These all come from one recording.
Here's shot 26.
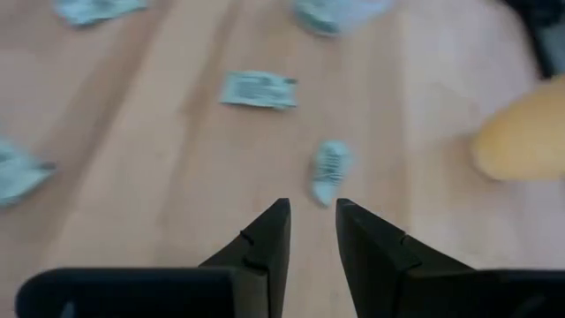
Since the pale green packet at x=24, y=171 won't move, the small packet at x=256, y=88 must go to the left in the image to meet it.
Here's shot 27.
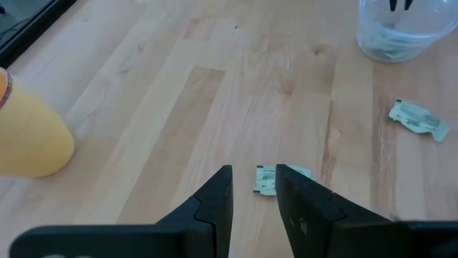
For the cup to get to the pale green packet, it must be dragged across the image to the right.
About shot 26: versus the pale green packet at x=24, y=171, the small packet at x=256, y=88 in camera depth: farther
